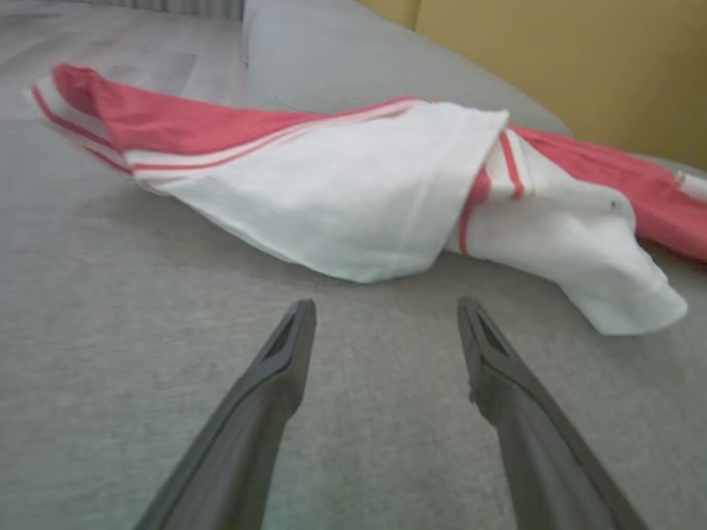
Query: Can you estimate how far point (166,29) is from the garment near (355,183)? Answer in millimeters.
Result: 2896
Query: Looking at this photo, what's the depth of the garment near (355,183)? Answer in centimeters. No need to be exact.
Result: 14
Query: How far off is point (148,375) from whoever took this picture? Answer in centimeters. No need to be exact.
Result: 12
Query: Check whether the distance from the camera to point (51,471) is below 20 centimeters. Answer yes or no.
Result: yes
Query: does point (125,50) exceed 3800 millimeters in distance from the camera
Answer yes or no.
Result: no
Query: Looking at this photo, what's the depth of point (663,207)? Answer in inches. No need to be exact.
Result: 8
